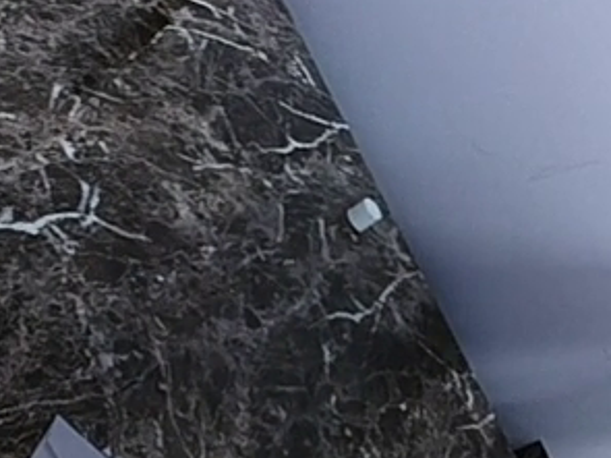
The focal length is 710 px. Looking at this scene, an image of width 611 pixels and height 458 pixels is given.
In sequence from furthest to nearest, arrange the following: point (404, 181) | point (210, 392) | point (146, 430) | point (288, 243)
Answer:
point (404, 181) > point (288, 243) > point (210, 392) > point (146, 430)

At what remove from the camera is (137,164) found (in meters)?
0.47

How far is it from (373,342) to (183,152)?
0.23 m

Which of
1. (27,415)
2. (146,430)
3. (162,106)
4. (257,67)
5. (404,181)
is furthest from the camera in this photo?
(404,181)

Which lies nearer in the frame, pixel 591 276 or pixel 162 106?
pixel 162 106

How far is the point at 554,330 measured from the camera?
0.74 meters

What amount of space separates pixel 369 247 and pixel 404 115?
21.5cm

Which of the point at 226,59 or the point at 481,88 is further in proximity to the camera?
the point at 481,88

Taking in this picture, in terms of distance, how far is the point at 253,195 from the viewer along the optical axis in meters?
0.56

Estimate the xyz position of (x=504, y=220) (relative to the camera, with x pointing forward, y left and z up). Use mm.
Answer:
(759, -217, 10)

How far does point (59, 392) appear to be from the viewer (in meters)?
0.34

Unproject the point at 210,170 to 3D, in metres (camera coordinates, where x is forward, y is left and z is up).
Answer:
(0.535, 0.072, 0.044)

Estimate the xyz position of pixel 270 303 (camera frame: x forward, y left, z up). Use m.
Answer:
(0.514, 0.026, -0.054)

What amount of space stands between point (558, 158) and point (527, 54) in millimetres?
119

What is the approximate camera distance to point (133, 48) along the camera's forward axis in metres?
0.53

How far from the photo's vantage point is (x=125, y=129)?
482 millimetres

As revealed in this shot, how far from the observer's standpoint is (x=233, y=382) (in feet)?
1.46

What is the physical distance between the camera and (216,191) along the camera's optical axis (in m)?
0.53

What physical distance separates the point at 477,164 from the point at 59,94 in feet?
1.58

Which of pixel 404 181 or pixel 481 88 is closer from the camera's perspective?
pixel 481 88

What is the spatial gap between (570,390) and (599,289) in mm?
120

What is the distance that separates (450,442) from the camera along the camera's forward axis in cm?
60.5

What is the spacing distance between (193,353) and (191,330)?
1.6 cm
